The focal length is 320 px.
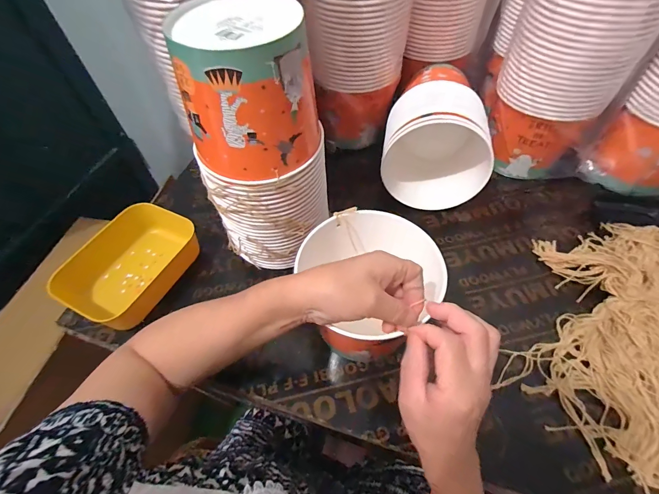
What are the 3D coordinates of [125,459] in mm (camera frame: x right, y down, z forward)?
(-157, 164, 241)

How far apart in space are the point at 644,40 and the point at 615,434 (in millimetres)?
477

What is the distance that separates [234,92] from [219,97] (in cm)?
1.5

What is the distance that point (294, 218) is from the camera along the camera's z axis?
1.434 ft

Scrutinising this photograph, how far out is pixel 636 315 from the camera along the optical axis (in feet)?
1.38

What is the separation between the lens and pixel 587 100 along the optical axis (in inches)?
18.79

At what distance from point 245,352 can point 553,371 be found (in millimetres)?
380

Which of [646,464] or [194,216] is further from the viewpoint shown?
[194,216]

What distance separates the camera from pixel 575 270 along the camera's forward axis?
0.48 metres

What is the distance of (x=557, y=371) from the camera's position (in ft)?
1.35

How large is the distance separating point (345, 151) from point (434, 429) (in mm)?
568

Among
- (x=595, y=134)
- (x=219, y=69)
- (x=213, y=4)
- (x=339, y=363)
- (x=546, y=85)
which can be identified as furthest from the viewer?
(x=595, y=134)

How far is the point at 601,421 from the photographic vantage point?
379 millimetres

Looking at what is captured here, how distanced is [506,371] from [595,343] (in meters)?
0.12

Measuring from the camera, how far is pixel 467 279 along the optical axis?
505 mm

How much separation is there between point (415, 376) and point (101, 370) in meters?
0.30

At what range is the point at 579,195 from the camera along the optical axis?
1.984ft

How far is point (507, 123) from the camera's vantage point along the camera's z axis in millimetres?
565

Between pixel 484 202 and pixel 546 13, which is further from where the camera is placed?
pixel 484 202

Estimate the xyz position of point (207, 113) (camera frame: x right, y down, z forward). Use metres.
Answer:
(-0.122, -0.133, 0.322)

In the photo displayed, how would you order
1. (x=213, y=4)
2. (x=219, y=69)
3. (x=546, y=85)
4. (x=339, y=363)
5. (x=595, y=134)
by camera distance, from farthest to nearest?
(x=595, y=134)
(x=546, y=85)
(x=339, y=363)
(x=213, y=4)
(x=219, y=69)

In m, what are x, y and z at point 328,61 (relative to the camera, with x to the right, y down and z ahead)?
(-0.003, -0.309, 0.549)

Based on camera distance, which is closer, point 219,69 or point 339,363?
point 219,69
